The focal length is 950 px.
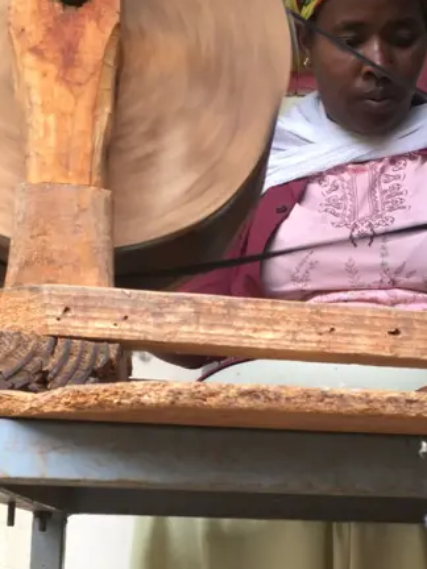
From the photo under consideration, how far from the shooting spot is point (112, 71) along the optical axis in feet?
2.31

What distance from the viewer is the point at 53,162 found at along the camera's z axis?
2.23ft

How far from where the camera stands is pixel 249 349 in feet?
2.02

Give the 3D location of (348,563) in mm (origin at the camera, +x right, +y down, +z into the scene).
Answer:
(167, 344, 1148)

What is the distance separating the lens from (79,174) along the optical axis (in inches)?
26.7

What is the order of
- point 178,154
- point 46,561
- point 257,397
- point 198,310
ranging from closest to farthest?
1. point 257,397
2. point 198,310
3. point 178,154
4. point 46,561

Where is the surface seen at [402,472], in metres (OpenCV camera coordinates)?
(0.12, 0.12, 0.58)

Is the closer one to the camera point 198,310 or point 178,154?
point 198,310

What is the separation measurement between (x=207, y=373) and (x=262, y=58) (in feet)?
1.69

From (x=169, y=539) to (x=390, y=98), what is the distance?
61 cm

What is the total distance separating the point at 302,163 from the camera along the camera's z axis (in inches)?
47.3

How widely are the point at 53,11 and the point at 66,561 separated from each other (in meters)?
1.28

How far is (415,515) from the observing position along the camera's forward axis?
1006 mm

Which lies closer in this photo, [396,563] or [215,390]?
[215,390]

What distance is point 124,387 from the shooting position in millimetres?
502

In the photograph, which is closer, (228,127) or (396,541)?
(228,127)

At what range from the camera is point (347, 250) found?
114cm

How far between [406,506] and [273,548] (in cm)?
27

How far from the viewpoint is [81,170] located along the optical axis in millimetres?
678

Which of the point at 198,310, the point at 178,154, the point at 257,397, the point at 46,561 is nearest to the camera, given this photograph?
the point at 257,397

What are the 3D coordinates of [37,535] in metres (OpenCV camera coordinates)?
(-0.19, 0.28, 1.04)

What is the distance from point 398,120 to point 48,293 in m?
0.73

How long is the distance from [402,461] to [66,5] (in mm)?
396
